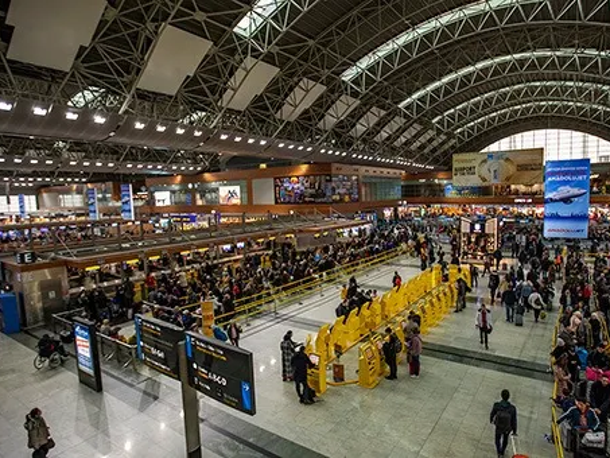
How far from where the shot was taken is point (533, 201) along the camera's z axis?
50758 millimetres

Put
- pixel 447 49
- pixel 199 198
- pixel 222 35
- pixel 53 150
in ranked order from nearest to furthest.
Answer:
1. pixel 222 35
2. pixel 447 49
3. pixel 53 150
4. pixel 199 198

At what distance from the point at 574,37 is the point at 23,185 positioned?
246 ft

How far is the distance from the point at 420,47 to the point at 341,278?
1865 cm

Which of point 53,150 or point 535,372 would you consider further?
point 53,150

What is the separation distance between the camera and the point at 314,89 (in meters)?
29.7

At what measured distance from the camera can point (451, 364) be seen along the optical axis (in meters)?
10.3

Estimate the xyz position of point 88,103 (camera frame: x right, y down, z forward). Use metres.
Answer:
(-13.23, -7.75, 25.58)

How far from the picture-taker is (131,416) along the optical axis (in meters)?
8.66

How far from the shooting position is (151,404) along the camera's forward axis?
9.14 m

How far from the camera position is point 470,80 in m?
37.3

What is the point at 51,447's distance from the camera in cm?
732

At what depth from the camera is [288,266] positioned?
20.5 m

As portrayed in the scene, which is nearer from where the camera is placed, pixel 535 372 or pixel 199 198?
pixel 535 372

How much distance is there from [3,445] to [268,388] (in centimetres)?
507

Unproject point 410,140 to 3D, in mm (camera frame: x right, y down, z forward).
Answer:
(13894, -11606, 50583)

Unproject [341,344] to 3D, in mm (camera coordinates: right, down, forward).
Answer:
(1057, 3271, 11106)

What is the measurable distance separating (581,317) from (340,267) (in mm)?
13072

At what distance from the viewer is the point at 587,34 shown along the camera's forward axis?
26.4 meters

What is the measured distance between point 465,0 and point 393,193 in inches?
1320

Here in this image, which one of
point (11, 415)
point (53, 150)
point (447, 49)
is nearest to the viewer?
point (11, 415)

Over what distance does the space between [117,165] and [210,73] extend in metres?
23.2

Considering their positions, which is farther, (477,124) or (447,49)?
(477,124)
